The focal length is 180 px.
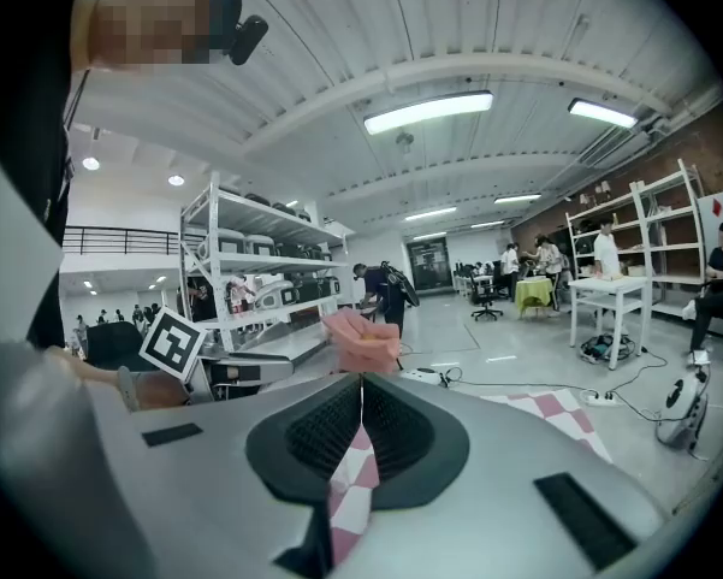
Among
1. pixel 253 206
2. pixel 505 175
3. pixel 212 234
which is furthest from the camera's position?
pixel 505 175

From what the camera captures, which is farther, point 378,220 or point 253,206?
point 378,220

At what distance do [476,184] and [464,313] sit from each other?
2989mm

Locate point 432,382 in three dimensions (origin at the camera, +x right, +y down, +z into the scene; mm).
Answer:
(634, 834, 1477)

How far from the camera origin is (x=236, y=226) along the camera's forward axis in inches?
59.95

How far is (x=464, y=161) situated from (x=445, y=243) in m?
2.774

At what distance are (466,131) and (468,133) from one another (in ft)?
0.182

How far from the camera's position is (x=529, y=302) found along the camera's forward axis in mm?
2524

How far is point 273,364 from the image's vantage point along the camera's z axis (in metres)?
0.229

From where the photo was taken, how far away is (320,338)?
1883mm

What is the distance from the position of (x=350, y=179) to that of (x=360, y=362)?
9.681 feet

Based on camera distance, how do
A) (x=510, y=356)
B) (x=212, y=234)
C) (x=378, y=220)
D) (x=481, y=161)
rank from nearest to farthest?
1. (x=212, y=234)
2. (x=510, y=356)
3. (x=481, y=161)
4. (x=378, y=220)

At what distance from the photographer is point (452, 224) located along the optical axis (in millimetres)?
4863

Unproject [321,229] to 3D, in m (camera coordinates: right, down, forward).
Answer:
(-0.503, -0.761, 2.203)

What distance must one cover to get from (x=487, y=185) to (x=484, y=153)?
1.463 meters

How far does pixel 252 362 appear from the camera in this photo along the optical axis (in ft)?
0.692

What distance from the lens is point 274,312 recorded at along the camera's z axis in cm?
136.7

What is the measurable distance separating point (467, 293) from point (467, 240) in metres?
1.626

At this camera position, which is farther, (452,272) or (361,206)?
(452,272)

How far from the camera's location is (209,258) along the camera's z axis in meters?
0.977

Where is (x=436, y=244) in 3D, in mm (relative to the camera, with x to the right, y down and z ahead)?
(2220, -1317, 5092)

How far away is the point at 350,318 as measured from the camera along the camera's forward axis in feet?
7.197

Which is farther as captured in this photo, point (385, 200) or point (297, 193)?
point (385, 200)
